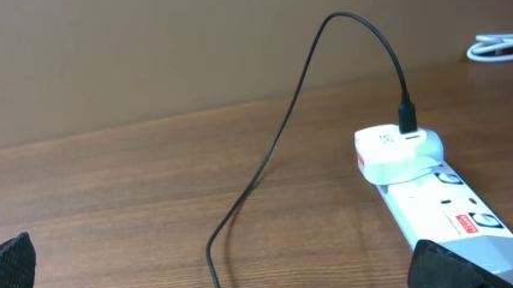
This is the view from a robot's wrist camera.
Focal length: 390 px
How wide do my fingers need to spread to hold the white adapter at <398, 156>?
Approximately 4.6cm
